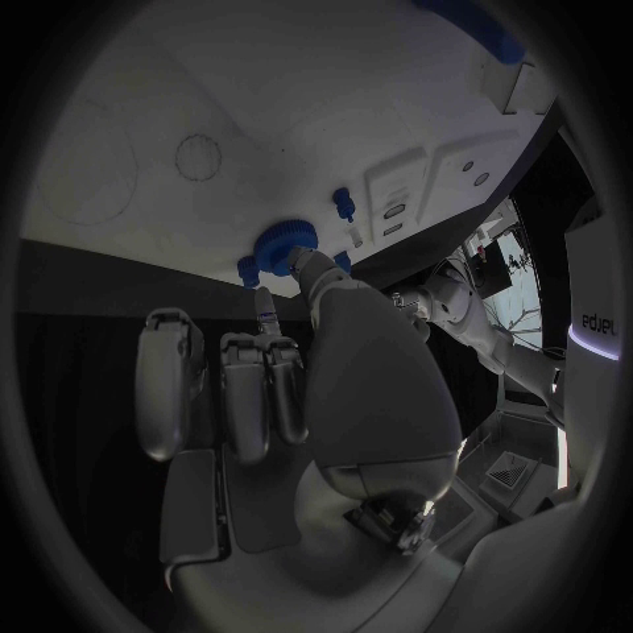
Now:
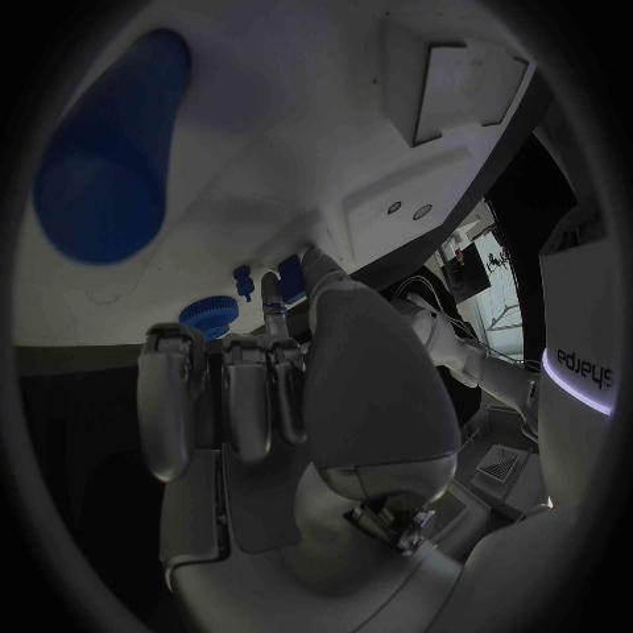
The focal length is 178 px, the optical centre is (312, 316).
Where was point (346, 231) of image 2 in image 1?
[426, 181]
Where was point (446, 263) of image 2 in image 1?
[468, 259]
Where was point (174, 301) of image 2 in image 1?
[264, 208]
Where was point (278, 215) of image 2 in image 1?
[397, 139]
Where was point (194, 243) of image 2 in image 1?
[329, 130]
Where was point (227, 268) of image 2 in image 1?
[333, 181]
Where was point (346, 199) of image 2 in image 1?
[439, 147]
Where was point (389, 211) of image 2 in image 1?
[462, 170]
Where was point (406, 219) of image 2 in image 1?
[467, 184]
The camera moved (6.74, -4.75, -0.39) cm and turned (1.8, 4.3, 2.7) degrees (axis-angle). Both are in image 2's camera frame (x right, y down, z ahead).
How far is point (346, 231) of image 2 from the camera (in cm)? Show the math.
Match in image 1: (426, 181)
Lens distortion: too large to triangulate
Depth by eye ≈ 15.0 cm
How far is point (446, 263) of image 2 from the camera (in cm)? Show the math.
Match in image 1: (468, 259)
Lens distortion: too large to triangulate
Depth by eye ≈ 129.4 cm
